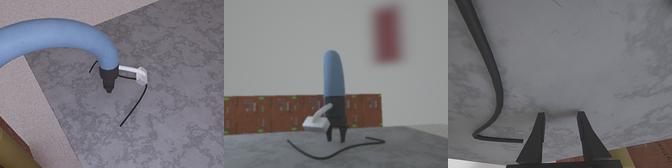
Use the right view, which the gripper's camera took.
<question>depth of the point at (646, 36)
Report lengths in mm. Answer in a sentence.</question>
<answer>Looking through the camera, the point at (646, 36) is about 60 mm away.</answer>
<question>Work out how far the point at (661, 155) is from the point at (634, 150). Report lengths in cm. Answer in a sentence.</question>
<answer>distance from the point at (661, 155) to the point at (634, 150) is roughly 7.8 cm</answer>
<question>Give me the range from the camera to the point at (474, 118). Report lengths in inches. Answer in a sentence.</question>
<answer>The point at (474, 118) lies at roughly 4.8 in from the camera.</answer>
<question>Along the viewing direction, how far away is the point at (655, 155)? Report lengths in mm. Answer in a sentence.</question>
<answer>From the viewpoint of this photo, the point at (655, 155) is 349 mm away.</answer>
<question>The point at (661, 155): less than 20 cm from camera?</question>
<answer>No.</answer>
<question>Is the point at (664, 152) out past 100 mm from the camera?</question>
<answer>Yes.</answer>
